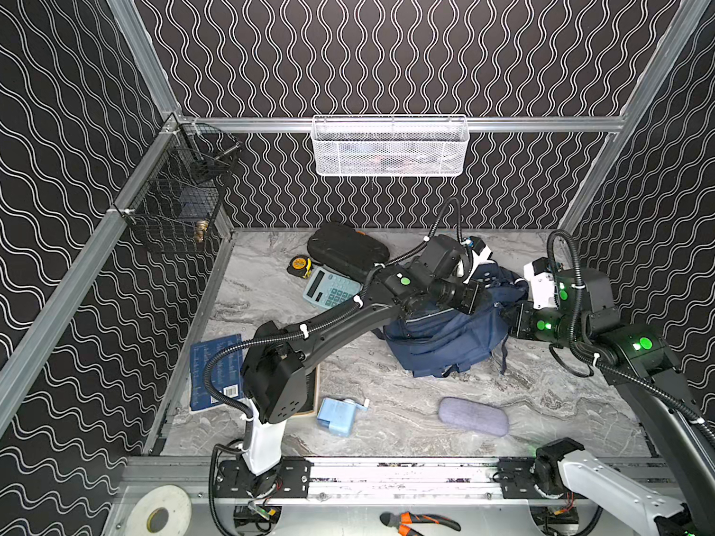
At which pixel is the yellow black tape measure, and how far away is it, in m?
(301, 266), 1.090 m
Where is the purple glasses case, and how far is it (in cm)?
(485, 418), 81.0 cm
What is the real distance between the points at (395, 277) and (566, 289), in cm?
25.5
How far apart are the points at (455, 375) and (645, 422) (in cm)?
45.8
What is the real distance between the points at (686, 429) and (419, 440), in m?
0.530
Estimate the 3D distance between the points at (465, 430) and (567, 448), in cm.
21.4
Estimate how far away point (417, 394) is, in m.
0.878
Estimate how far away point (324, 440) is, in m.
0.815
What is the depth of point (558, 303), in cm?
53.6
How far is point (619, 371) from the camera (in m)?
0.435
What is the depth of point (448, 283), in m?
0.658
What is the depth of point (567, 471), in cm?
63.1
